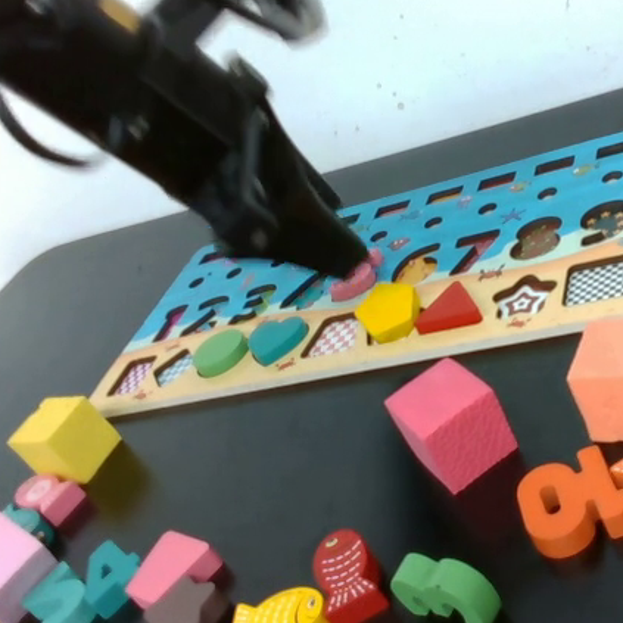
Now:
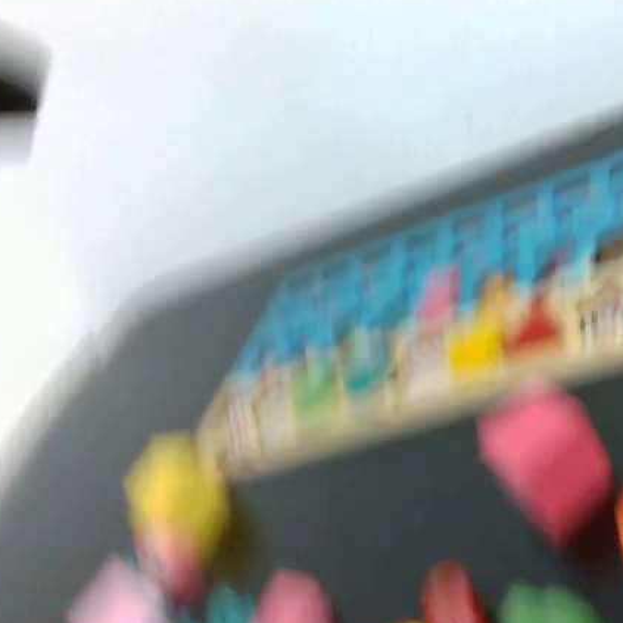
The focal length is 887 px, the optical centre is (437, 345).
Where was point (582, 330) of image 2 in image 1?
[499, 319]
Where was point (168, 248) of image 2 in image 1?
[77, 215]
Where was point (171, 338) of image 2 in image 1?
[72, 304]
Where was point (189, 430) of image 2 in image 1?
[85, 396]
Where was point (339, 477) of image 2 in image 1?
[239, 450]
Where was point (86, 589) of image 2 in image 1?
out of view
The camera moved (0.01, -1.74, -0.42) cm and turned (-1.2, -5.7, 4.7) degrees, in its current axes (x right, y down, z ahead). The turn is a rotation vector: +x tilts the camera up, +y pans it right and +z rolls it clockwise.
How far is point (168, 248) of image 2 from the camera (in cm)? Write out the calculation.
Same point in image 1: (77, 215)
Lens distortion: small
Without the rotation = (77, 215) rotated by (1.2, 5.7, -4.7) degrees = (165, 226)
Disparity in y = 226 − 248 = -22 px
Pixels from centre = 226 − 345 = -119 px
Depth = (focal length × move down − pixels from centre × move ahead) ÷ disparity = (887 × (-1.74) − (-119) × (-0.42)) ÷ (-22) = (-1543.38 − 49.98) ÷ (-22) = -1593.36 ÷ (-22) = 72.4 cm
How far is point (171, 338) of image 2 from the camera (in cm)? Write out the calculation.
Same point in image 1: (72, 304)
Lens distortion: small
Without the rotation = (72, 304) rotated by (1.2, 5.7, -4.7) degrees = (168, 313)
Disparity in y = 313 − 338 = -25 px
Pixels from centre = 313 − 345 = -32 px
Depth = (focal length × move down − pixels from centre × move ahead) ÷ disparity = (887 × (-1.74) − (-32) × (-0.42)) ÷ (-25) = (-1543.38 − 13.44) ÷ (-25) = -1556.82 ÷ (-25) = 62.3 cm
